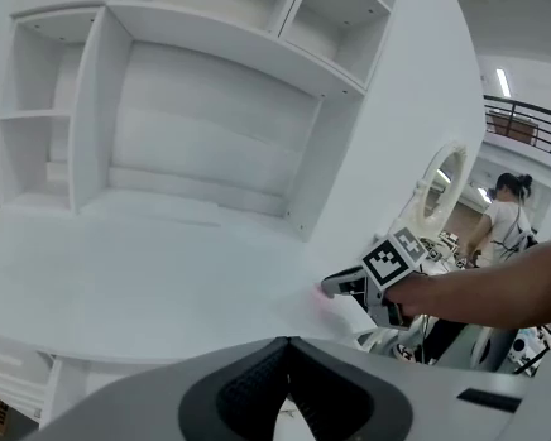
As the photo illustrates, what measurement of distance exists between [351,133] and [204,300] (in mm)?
576

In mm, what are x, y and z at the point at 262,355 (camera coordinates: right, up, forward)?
(-7, -60, 73)

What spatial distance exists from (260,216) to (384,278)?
567 millimetres

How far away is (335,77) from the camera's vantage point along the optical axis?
455mm

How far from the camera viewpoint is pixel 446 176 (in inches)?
49.35

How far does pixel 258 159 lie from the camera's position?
71.9 cm

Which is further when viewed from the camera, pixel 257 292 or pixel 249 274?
pixel 249 274

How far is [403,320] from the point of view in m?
0.255

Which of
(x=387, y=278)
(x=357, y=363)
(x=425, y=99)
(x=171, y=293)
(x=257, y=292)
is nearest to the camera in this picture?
(x=357, y=363)

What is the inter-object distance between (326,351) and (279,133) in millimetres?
740

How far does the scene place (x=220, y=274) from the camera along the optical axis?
1.211 feet

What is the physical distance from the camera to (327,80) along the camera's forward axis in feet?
1.600

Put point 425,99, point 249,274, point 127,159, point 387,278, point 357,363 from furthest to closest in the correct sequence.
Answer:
point 425,99 > point 127,159 > point 249,274 > point 387,278 > point 357,363

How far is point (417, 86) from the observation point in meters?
0.788

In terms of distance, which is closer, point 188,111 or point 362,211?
point 188,111

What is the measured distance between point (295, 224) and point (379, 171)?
0.597m

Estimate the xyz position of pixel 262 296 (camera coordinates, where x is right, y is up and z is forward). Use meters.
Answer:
(-0.027, -0.146, 0.348)

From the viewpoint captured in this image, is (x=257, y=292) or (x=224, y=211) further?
(x=224, y=211)

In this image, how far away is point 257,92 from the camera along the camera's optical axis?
61.7cm

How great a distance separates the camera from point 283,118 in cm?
68.3

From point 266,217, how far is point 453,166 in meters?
1.573

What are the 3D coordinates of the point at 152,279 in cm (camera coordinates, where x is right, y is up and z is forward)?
(-21.8, -9.9, 29.5)

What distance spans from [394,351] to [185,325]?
1599 mm
